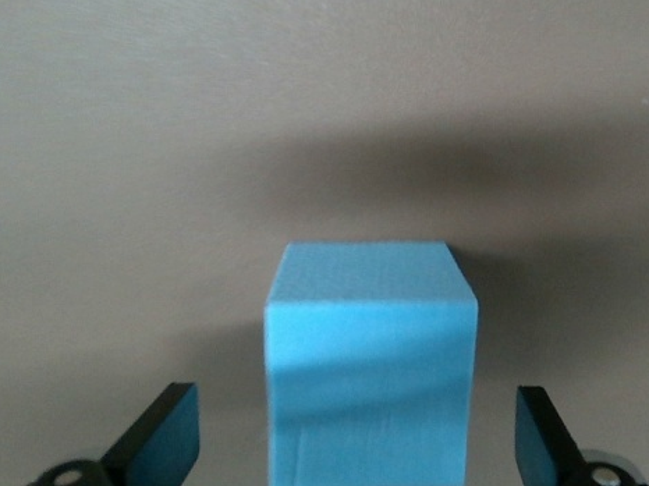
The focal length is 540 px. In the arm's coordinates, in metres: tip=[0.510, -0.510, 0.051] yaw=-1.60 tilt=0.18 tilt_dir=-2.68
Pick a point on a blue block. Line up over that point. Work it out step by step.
Blue block: at (372, 390)
Going straight down, the gripper lands at: (359, 396)
Gap right in the picture ≈ 0.004 m
Gap up in the picture ≈ 0.014 m
Picture right, in the arm's axes = (cos(yaw), sin(yaw)) = (cos(-1.60), sin(-1.60)) = (-0.029, -1.000)
Picture up, in the arm's axes = (-sin(yaw), cos(yaw)) = (1.000, -0.029)
Move = gap right * picture right + gap up * picture up = 0.004 * (-0.029, -1.000) + 0.014 * (1.000, -0.029) = (0.014, -0.004) m
New position = tip + move = (0.510, -0.510) + (0.014, -0.004) = (0.524, -0.514) m
Distance to move = sqrt(0.014^2 + (-0.004)^2) = 0.015 m
Already lined up (within 0.02 m)? 0.015 < 0.02, so yes
